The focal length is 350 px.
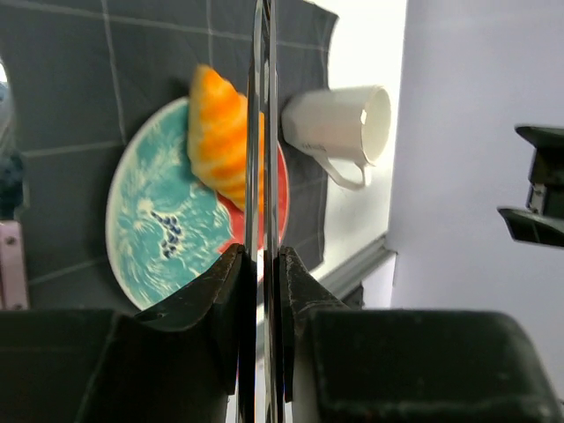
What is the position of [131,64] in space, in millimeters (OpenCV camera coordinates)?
(-109, -114, 261)

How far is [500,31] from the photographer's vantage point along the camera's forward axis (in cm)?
61.6

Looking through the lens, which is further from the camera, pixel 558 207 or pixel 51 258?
pixel 558 207

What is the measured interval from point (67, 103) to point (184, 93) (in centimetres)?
9.8

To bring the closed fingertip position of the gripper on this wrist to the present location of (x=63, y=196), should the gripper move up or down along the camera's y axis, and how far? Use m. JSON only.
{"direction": "up", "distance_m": 0.029}

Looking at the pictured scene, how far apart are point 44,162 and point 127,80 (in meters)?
0.09

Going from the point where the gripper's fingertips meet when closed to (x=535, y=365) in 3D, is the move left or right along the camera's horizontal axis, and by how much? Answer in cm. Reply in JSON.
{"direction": "right", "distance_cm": 2.9}

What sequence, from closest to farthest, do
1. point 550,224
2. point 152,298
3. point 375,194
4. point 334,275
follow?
point 152,298 < point 550,224 < point 334,275 < point 375,194

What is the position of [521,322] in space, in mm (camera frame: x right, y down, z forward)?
(521, 227, 724)

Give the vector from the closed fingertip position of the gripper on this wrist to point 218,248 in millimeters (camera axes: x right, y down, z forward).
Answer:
(-53, 18, 211)

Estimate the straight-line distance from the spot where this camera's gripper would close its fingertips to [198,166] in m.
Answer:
0.17

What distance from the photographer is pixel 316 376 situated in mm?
31

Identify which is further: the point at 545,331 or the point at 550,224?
the point at 545,331

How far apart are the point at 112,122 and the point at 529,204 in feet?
1.44

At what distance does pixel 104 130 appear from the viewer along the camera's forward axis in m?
0.26

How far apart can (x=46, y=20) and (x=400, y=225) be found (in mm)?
753

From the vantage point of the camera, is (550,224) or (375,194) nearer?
(550,224)

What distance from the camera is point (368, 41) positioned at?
0.55 metres

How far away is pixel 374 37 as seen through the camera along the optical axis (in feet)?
1.83

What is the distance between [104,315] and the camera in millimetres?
34

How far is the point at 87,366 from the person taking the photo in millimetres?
31

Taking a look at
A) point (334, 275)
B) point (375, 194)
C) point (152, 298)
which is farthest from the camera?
point (375, 194)

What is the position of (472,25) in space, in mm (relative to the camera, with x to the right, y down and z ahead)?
(367, -351, 636)

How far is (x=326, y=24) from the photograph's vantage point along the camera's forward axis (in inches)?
17.26

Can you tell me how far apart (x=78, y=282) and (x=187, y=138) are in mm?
143

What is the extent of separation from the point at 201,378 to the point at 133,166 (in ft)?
0.74

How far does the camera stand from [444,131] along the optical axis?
2.312 feet
